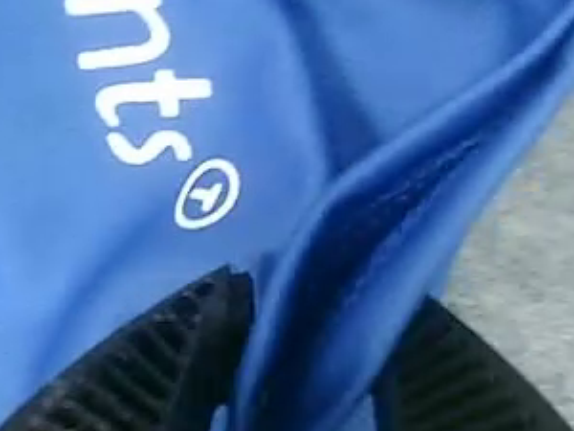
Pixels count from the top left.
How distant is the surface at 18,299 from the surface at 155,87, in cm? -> Approx. 5.1 centimeters.
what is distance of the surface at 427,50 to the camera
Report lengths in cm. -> Approx. 13.1 centimeters.
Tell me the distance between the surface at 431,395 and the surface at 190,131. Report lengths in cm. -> Approx. 6.1 centimeters.
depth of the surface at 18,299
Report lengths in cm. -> Approx. 16.2 centimeters.
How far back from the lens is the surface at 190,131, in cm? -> Approx. 14.3 centimeters.
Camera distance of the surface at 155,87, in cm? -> Approx. 14.0 centimeters.
